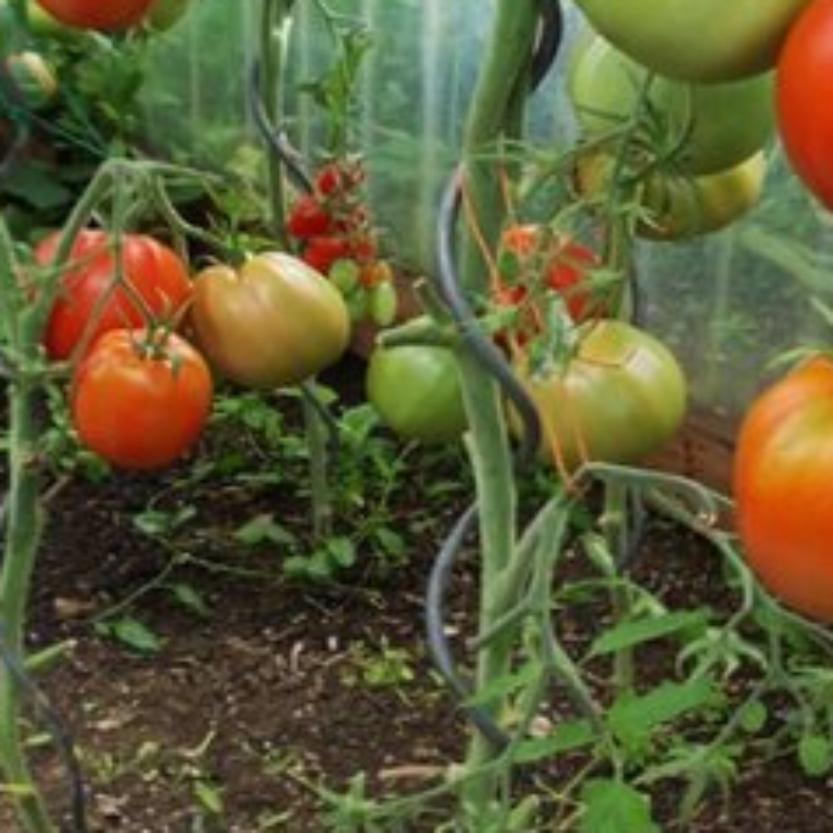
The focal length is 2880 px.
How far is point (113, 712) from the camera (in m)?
1.708
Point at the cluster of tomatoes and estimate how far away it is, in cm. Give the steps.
Location: (152, 348)
Opposite edges: (43, 348), (348, 320)
Size in pixels = sqrt((348 - 43)**2 + (348 - 320)**2) = 306 px
Real size ~ 16.7 cm
Depth = focal length * real size / size in pixels = 2880 * 16.7 / 306 = 157.2 cm
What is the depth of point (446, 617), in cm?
181.7
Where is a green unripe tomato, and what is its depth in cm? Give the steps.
Location: (670, 110)
Opposite edges: (568, 82), (768, 138)
Size in pixels = sqrt((768 - 568)**2 + (138 - 82)**2) = 208 px
Real size ~ 8.1 cm
Depth = focal length * real size / size in pixels = 2880 * 8.1 / 208 = 112.2 cm
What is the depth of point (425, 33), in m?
2.082
